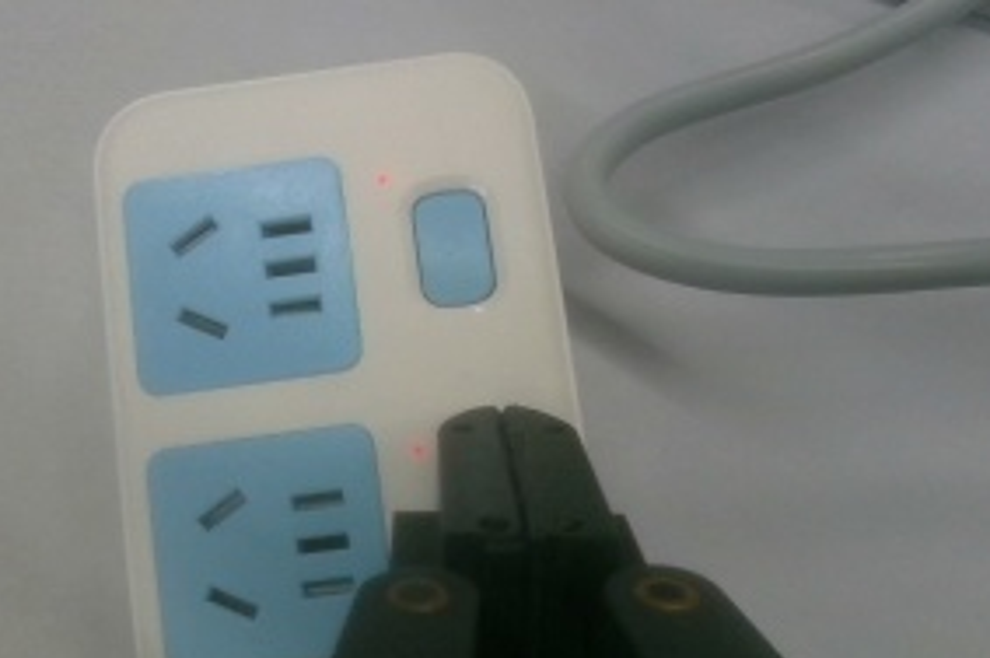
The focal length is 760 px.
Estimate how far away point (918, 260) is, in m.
0.111
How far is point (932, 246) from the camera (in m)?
0.112
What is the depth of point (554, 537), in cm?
7.6
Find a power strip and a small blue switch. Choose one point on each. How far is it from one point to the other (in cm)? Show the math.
Power strip: at (334, 295), depth ~ 11.6 cm
Small blue switch: at (453, 229), depth ~ 11.7 cm
Difference across the image ~ 2.1 cm
Depth difference = 11.7 - 11.6 = 0.1 cm
Distance = sqrt(difference across the image**2 + depth difference**2) = sqrt(2.1**2 + 0.1**2) = 2.1 cm
